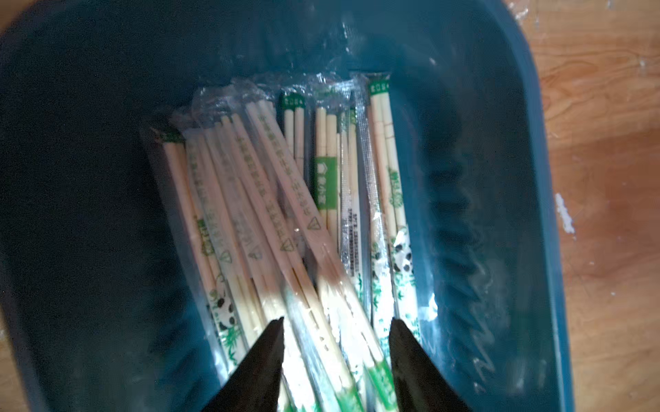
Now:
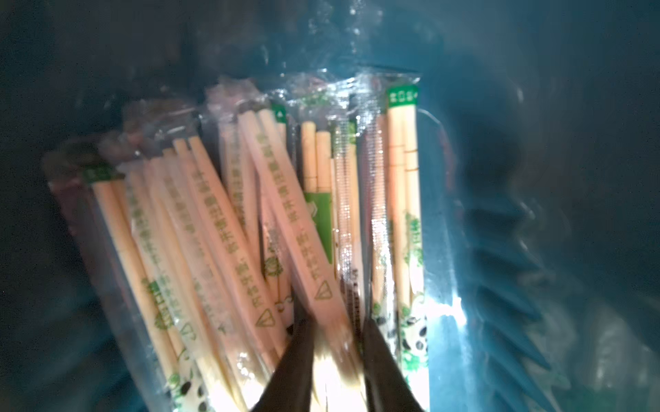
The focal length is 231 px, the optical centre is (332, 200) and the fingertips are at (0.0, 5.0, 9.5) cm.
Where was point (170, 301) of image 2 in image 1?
[214, 233]
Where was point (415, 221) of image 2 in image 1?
[394, 173]
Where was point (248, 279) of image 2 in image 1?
[274, 216]
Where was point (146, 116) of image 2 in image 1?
[204, 98]
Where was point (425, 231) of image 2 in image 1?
[402, 183]
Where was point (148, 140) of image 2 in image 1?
[205, 115]
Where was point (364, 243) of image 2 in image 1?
[361, 193]
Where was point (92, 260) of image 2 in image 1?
[166, 200]
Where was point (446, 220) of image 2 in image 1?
[414, 183]
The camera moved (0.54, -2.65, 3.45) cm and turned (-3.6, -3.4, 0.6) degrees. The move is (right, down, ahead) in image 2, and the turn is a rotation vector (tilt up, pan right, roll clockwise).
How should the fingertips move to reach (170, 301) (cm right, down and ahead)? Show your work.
In image 1: (214, 233)
Lens distortion: small
Corrected for the turn = (214, 233) rotated by (3.6, 3.4, -0.6) degrees = (232, 219)
Parallax in y = 219 - 301 = -82 px
Pixels from centre = 219 - 200 = 19 px
Depth = (focal length × move down - pixels from centre × move ahead) / parallax = (231 × (-2.65) - 19 × 3.45) / (-82) = (-612.15 - 65.55) / (-82) = -677.7 / (-82) = 8.3 cm
Right of the camera ≈ -5.8 cm
Down from the camera ≈ 3.4 cm
Offset = (right, down, depth) - fingertips = (-5.8, 3.4, 8.3) - (0.0, 5.0, 9.5) = (-5.8, -1.6, -1.2) cm
Is that point where the fingertips would close? no
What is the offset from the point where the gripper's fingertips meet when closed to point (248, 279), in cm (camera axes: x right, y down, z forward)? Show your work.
In image 1: (274, 216)
Lens distortion: small
Corrected for the turn = (274, 216) rotated by (3.6, 3.4, -0.6) degrees = (289, 202)
Parallax in y = 202 - 279 = -77 px
Pixels from centre = 202 - 200 = 2 px
Depth = (focal length × move down - pixels from centre × move ahead) / parallax = (231 × (-2.65) - 2 × 3.45) / (-77) = (-612.15 - 6.9) / (-77) = -619.05 / (-77) = 8.0 cm
Right of the camera ≈ -2.9 cm
Down from the camera ≈ 2.6 cm
Offset = (right, down, depth) - fingertips = (-2.9, 2.6, 8.0) - (0.0, 5.0, 9.5) = (-2.9, -2.4, -1.5) cm
Is that point where the fingertips would close? no
